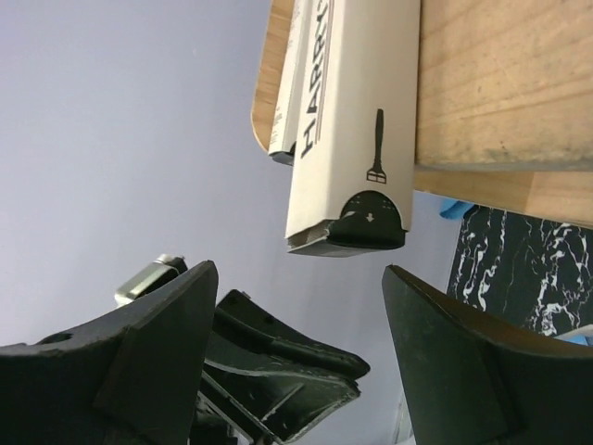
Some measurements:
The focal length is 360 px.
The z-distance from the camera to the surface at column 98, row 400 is seven centimetres.
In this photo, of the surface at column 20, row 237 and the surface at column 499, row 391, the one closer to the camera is the surface at column 499, row 391.
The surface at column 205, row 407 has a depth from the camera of thirty centimetres.
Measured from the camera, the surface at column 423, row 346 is ten centimetres away.
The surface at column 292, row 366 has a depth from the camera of twenty-two centimetres.
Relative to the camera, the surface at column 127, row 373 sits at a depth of eight centimetres.
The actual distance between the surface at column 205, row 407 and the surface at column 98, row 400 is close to twenty-six centimetres.
